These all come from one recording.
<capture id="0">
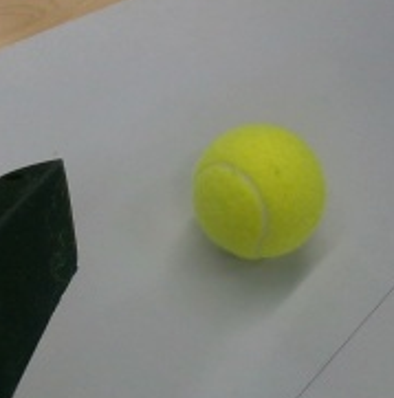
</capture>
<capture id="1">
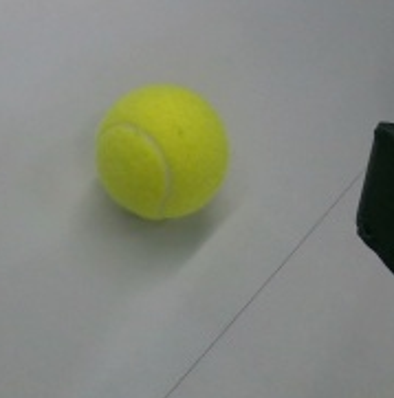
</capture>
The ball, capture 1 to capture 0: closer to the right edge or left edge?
right edge
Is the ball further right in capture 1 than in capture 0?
no
